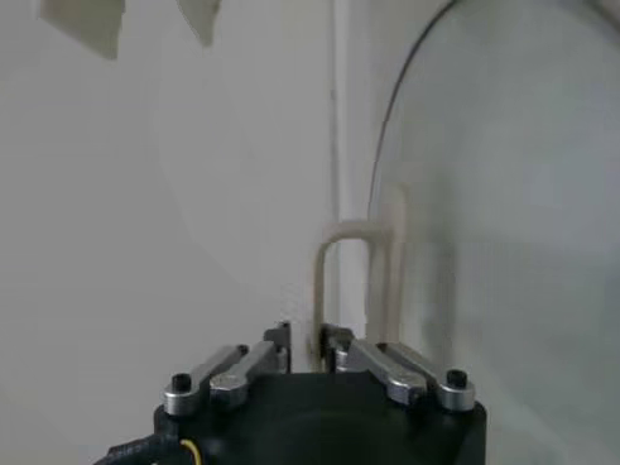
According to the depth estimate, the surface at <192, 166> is 536 mm from the camera.
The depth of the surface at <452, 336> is 228 mm.
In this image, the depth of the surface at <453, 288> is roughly 225 mm.
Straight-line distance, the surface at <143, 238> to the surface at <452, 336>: 439 mm.
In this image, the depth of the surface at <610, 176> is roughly 124 mm.
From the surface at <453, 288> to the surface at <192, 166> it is 404 mm.
